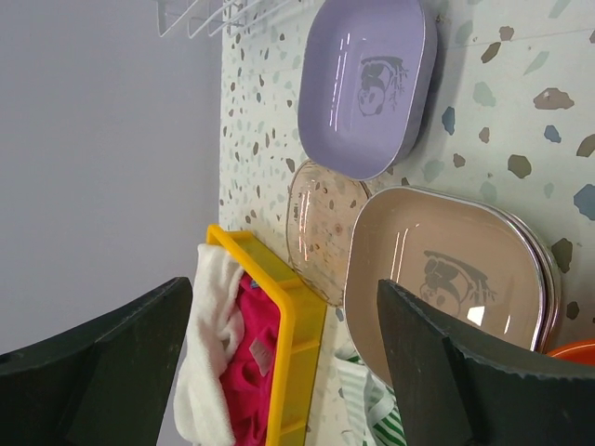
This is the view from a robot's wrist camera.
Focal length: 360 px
Question: In the direction the fingers point, how far is the lilac square plate located at (370, 48) ahead of the jaws? (in centimetres) Number only.
Answer: 24.2

Question: Need the left-right offset of the green striped cloth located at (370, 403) wrt the fingertips. (in centimetres) Number only. Use signs: + is right.
Answer: 6.8

Question: Which way should the end effector shift to line up with the lilac square plate located at (370, 48), left or right?
Answer: right

Question: The tan plate located at (451, 250) — how far ahead of the fingertips along the approach axis? (in centimetres) Number only.
Answer: 7.1

Question: Could you work out how far sideways the hand needs to shift to line up with the tan plate located at (451, 250)? (in centimetres) Number only. Use signs: + is right.
Answer: 11.0

